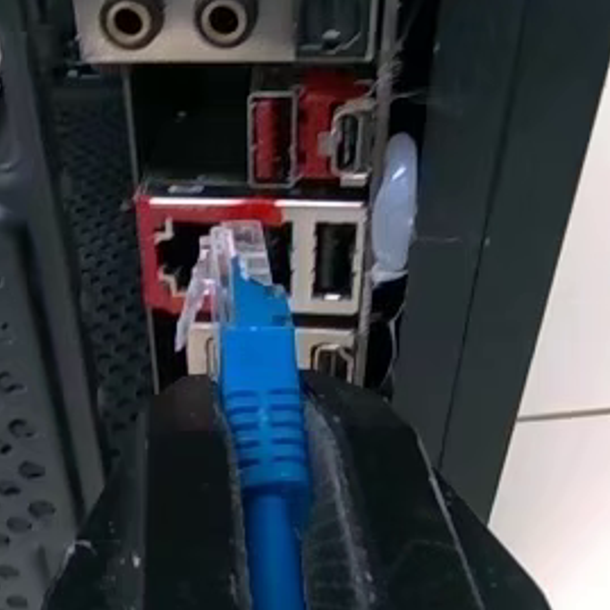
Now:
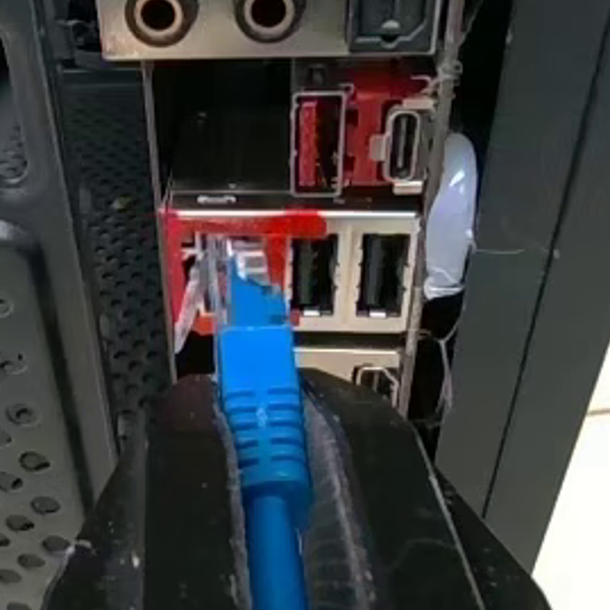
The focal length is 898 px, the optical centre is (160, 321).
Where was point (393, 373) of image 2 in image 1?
[348, 352]
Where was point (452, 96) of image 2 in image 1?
[390, 99]
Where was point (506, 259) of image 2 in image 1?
[444, 247]
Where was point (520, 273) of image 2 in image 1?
[455, 260]
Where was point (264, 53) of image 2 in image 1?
[221, 57]
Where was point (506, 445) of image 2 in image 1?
[451, 422]
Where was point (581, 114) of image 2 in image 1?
[502, 116]
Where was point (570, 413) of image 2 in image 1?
[507, 393]
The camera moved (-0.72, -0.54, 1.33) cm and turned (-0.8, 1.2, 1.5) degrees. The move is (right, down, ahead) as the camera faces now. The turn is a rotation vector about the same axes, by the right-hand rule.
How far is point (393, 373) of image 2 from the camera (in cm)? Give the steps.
In image 1: (348, 352)
Lens distortion: small
With the camera's turn undone = (348, 352) rotated by (0.8, -1.2, -1.5) degrees = (329, 335)
Disparity in x = 329 − 393 = -64 px
Pixels from centre = 329 − 160 = 169 px
Depth = (focal length × move right − pixels from centre × move ahead) / disparity = (898 × (-0.72) − 169 × 1.33) / (-64) = (-646.56 − 224.77) / (-64) = -871.33 / (-64) = 13.6 cm
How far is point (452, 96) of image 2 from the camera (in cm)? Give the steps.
In image 1: (390, 99)
Lens distortion: small
With the camera's turn undone = (390, 99) rotated by (0.8, -1.2, -1.5) degrees = (365, 81)
Disparity in x = 365 − 452 = -87 px
Pixels from centre = 365 − 160 = 205 px
Depth = (focal length × move right − pixels from centre × move ahead) / disparity = (898 × (-0.72) − 205 × 1.33) / (-87) = (-646.56 − 272.65) / (-87) = -919.21 / (-87) = 10.6 cm
